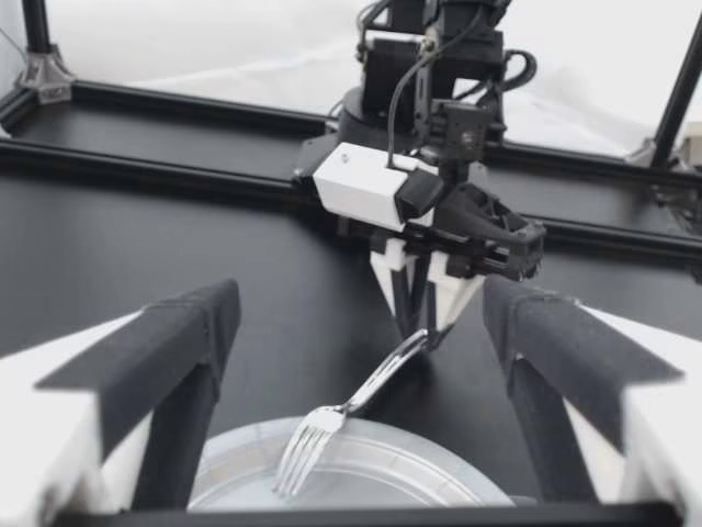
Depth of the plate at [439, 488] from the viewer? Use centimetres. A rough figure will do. 42 centimetres.
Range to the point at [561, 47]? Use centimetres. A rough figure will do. 91 centimetres.
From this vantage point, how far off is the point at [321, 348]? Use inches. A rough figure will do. 21 inches.
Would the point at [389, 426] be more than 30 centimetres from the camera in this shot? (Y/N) Y.
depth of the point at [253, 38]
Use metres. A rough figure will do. 0.95 metres.
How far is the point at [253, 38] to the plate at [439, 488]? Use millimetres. 713 millimetres.
